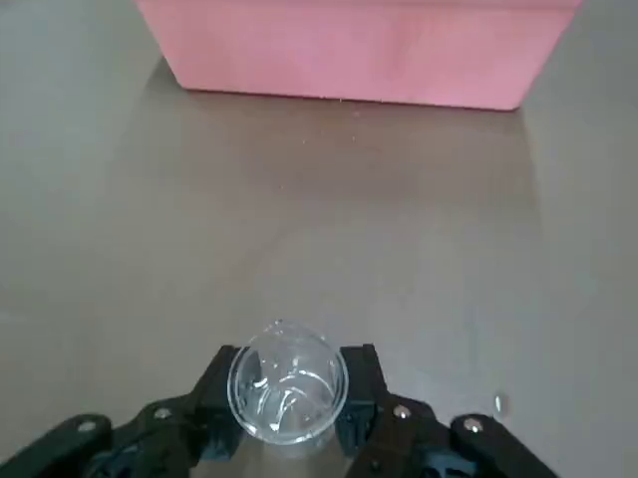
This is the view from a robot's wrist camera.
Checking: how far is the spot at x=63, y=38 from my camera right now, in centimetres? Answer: 41 centimetres
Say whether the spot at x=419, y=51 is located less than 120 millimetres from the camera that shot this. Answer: No
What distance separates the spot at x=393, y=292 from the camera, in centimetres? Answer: 24 centimetres
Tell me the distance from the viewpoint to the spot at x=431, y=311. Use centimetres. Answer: 23 centimetres
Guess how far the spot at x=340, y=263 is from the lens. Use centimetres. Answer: 25 centimetres
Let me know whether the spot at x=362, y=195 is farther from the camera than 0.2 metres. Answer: Yes
